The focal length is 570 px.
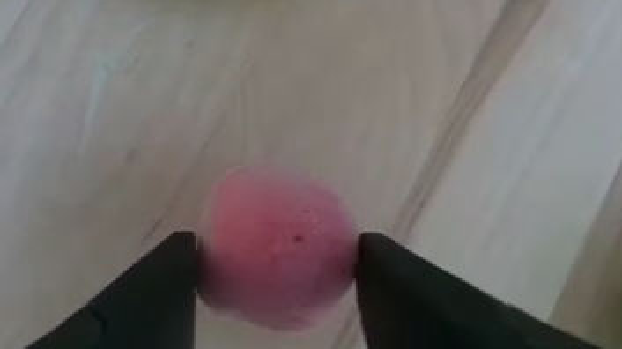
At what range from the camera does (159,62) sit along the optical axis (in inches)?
4.62

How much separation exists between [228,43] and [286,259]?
49 millimetres

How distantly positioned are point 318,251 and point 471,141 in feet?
0.181

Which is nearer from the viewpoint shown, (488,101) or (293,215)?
(293,215)

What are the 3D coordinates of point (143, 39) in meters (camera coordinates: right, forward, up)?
(-0.035, 0.116, 0.028)

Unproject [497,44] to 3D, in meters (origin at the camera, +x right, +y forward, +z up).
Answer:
(0.044, 0.143, 0.031)

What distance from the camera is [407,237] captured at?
13.6 cm

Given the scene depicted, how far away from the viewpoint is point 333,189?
0.130m

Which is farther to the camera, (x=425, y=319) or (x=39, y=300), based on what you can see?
(x=39, y=300)

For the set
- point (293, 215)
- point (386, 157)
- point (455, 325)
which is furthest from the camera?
point (386, 157)

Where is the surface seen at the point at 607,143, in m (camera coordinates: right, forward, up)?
(0.073, 0.153, 0.008)

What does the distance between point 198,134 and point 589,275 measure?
0.103 meters

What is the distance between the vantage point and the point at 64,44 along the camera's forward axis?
0.111m

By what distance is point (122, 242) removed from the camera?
0.115 meters

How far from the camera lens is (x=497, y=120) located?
143 millimetres

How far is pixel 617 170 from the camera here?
15.4cm

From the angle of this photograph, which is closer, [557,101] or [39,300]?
[39,300]

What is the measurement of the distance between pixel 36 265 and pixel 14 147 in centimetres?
2.4

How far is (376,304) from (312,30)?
6.3 centimetres

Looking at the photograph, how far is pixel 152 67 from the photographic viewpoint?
4.60 inches

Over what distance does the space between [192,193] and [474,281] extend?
7.0 cm

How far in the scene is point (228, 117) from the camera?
0.122 m

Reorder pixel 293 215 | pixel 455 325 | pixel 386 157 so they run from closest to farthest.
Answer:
pixel 455 325 → pixel 293 215 → pixel 386 157
